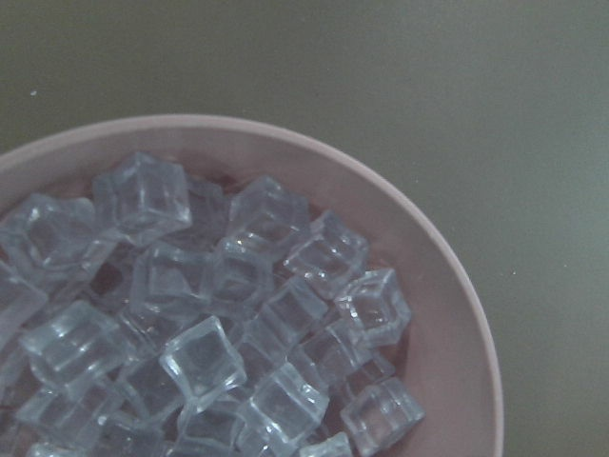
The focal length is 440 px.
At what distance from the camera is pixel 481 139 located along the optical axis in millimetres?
269

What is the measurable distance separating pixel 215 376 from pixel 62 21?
170 mm

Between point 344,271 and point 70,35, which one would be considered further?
point 70,35

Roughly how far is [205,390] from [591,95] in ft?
1.005

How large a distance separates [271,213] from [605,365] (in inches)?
11.05

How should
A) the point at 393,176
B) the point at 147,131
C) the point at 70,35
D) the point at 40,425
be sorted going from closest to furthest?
1. the point at 147,131
2. the point at 40,425
3. the point at 70,35
4. the point at 393,176

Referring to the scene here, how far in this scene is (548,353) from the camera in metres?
0.285

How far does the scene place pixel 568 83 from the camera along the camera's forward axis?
0.291m

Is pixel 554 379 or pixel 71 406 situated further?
pixel 554 379

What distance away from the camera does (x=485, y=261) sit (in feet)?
0.885

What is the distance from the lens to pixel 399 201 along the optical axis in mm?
142

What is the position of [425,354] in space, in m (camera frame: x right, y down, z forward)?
(0.049, 0.050, 0.178)

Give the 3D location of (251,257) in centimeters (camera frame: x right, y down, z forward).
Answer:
(-1.9, 1.0, 16.2)

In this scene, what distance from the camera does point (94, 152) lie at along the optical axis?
4.83 inches

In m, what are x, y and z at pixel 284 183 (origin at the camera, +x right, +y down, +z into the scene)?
(-0.008, -0.017, 0.159)

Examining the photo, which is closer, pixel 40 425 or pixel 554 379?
pixel 40 425

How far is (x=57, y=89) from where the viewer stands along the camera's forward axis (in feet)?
0.648

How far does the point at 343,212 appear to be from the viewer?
0.163 metres

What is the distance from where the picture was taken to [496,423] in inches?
6.09

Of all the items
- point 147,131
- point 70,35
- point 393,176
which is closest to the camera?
point 147,131

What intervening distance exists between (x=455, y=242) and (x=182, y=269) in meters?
0.170

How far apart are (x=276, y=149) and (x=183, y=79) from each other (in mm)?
105

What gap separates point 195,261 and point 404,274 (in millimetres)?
78
